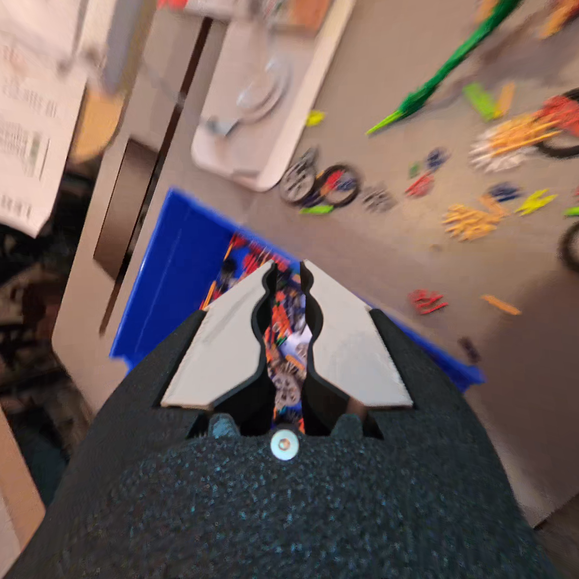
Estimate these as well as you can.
how about the spot at (20,143), is it farther than 0.4m from the camera
Answer yes or no. -> no
Give me the depth of the spot at (290,370). Measure in meters. -> 0.282m
From this vantage point, how far off is the spot at (338,112), in meters? -> 0.259m
